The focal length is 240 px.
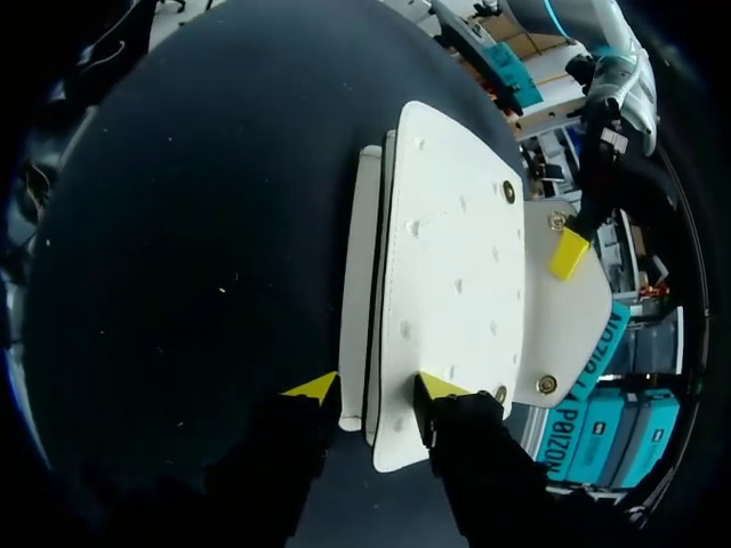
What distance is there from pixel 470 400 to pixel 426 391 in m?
0.018

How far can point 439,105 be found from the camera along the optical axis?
0.834 ft

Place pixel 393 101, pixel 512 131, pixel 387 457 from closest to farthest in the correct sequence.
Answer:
1. pixel 387 457
2. pixel 393 101
3. pixel 512 131

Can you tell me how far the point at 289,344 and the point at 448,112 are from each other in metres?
0.341

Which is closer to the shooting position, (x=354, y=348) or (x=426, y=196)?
(x=426, y=196)

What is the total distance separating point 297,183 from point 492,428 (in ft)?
0.499

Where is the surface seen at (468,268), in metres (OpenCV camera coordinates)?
(0.050, -0.008, 0.126)

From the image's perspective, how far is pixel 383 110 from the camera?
0.601 ft

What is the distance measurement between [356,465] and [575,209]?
26.5 cm

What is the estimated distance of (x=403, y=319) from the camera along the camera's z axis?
0.102 metres

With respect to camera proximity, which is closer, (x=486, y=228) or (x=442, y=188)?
(x=442, y=188)

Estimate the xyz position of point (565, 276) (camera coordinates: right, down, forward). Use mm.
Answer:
(154, -5, 154)

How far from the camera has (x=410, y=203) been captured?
0.344 feet

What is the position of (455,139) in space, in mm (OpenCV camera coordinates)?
(47, -87, 123)

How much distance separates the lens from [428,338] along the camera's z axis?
11.0 centimetres

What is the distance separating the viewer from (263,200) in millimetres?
116

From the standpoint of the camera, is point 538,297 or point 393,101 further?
point 393,101

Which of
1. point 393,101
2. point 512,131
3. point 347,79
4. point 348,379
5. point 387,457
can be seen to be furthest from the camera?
point 512,131

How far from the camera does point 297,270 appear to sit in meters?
0.127

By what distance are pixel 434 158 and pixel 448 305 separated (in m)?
0.077

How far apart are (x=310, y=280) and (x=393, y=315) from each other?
0.185 ft

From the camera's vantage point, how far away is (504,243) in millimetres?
150

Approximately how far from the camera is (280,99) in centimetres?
12.0
